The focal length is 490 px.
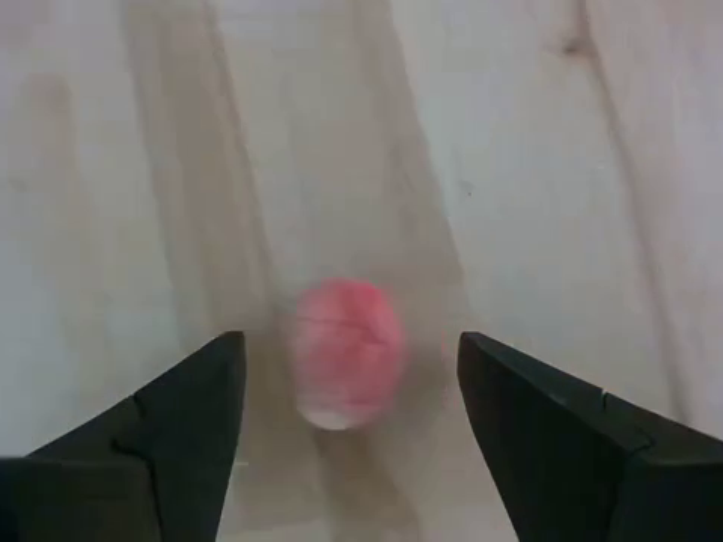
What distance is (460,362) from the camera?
0.362ft

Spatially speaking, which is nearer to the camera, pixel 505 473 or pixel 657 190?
pixel 505 473

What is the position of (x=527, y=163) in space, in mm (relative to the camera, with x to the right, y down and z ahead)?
(39, -26, 121)

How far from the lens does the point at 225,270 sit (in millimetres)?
119

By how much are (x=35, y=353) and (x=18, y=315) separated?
1.1cm

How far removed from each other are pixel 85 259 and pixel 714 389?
153mm

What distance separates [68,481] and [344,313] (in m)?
0.068

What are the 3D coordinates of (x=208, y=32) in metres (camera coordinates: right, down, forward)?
(-0.040, -0.062, 0.124)

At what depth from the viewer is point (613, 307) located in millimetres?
119

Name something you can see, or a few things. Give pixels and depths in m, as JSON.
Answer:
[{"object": "pink-red berry", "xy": [345, 369], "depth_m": 0.102}]

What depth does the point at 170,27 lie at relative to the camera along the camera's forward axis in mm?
124

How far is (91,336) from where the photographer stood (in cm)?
11.8

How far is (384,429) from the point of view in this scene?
0.382ft

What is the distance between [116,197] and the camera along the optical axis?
12.1 centimetres

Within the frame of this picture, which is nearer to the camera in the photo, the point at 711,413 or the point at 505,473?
the point at 505,473

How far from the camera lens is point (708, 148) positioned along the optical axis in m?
0.121

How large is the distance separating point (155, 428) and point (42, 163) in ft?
0.313
